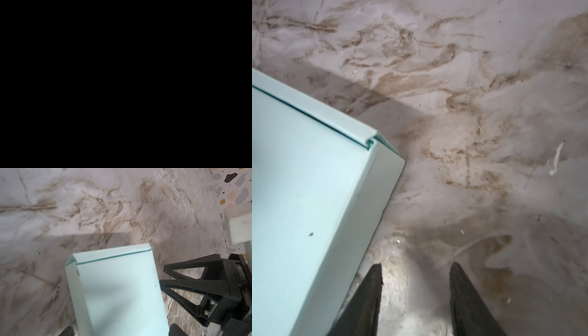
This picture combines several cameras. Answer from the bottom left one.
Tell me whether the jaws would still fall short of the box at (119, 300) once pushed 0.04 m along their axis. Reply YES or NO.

NO

